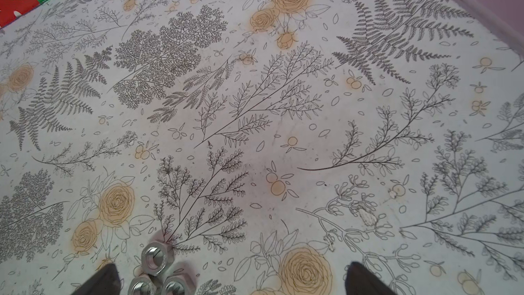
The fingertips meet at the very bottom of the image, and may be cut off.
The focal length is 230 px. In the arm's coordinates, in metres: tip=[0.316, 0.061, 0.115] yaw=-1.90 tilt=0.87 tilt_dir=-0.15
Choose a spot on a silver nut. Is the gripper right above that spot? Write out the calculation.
Silver nut: pixel (178, 292)
Where the gripper would land: (260, 263)
Error right in the picture ≈ -0.069 m
Error up in the picture ≈ -0.021 m
Picture right, in the arm's axes = (cos(yaw), sin(yaw)) = (cos(-1.90), sin(-1.90)) = (-0.323, -0.946)
Picture up, in the arm's axes = (-sin(yaw), cos(yaw)) = (0.946, -0.323)
Move = error right × picture right + error up × picture up = -0.069 × (-0.323, -0.946) + (-0.021) × (0.946, -0.323) = (0.002, 0.072) m
Goal = tip + move = (0.316, 0.061) + (0.002, 0.072) = (0.318, 0.133) m
Distance to move = √(0.002² + 0.072²) = 0.072 m
Lined up (within 0.02 m)? 0.072 ≥ 0.02, so no
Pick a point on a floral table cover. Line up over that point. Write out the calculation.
Floral table cover: pixel (258, 104)
Where the gripper would land: (260, 263)
Error right in the picture ≈ 0.004 m
Error up in the picture ≈ 0.137 m
Picture right, in the arm's axes = (cos(yaw), sin(yaw)) = (cos(-1.90), sin(-1.90)) = (-0.323, -0.946)
Picture up, in the arm's axes = (-sin(yaw), cos(yaw)) = (0.946, -0.323)
Move = error right × picture right + error up × picture up = 0.004 × (-0.323, -0.946) + 0.137 × (0.946, -0.323) = (0.128, -0.048) m
Goal = tip + move = (0.316, 0.061) + (0.128, -0.048) = (0.444, 0.013) m
Distance to move = √(0.128² + (-0.048)²) = 0.137 m
Already lined up (within 0.02 m)? 0.137 ≥ 0.02, so no
